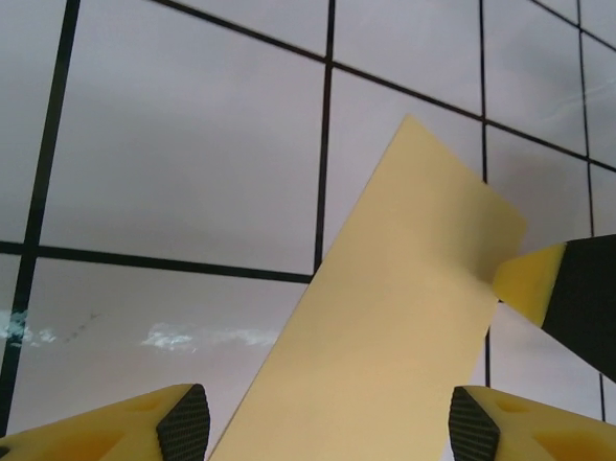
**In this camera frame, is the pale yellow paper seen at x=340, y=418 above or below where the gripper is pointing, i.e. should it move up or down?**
Needs to go down.

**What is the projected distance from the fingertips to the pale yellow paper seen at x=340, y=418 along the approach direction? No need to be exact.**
About 2 inches.

